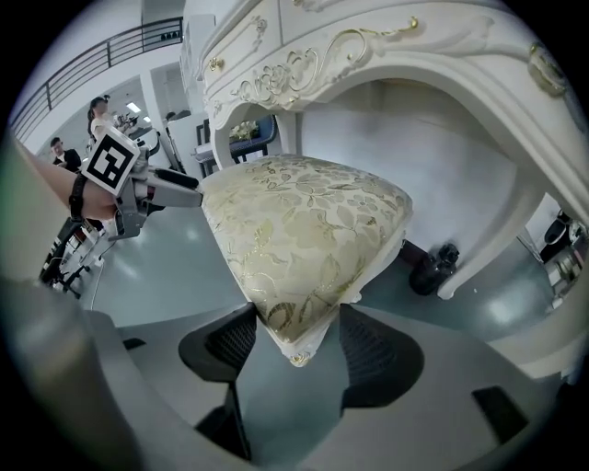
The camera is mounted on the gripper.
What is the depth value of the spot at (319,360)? 33.2 cm
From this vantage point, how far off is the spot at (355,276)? 9.3 cm
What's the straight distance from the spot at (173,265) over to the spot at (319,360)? 85.1 cm
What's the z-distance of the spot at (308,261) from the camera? 9.6 cm
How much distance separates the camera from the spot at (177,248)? 71.3 cm
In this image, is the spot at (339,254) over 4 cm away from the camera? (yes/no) Yes
